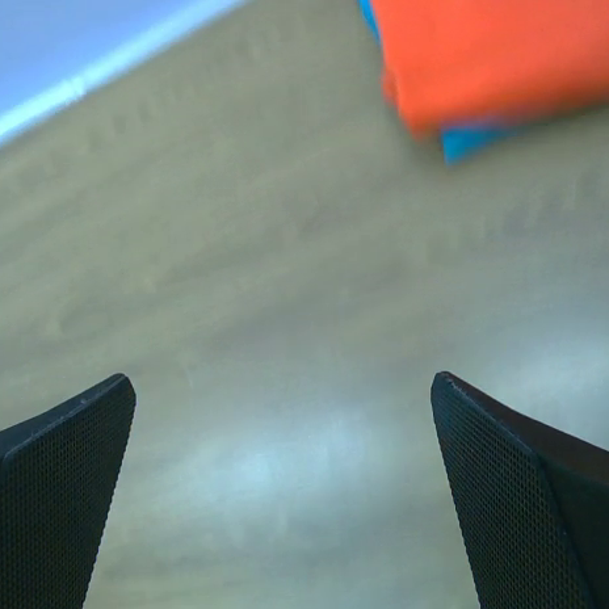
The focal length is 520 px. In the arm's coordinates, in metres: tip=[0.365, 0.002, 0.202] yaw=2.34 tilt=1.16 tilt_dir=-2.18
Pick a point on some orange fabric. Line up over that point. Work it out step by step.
Orange fabric: pixel (463, 59)
Spot straight below the gripper: (416, 419)
Offset right in the image ≈ 0.052 m
Offset up in the image ≈ 0.215 m
Image right, in the arm's axes = (cos(yaw), sin(yaw)) = (cos(2.34), sin(2.34)) = (-0.696, 0.718)
Image up, in the arm's axes = (-sin(yaw), cos(yaw)) = (-0.718, -0.696)
Move = offset right × image right + offset up × image up = 0.052 × (-0.696, 0.718) + 0.215 × (-0.718, -0.696) = (-0.191, -0.112) m
Goal = tip + move = (0.365, 0.002) + (-0.191, -0.112) = (0.174, -0.110) m
Distance to move = √((-0.191)² + (-0.112)²) = 0.221 m
Lined up to begin with (within 0.02 m)? 0.221 ≥ 0.02, so no
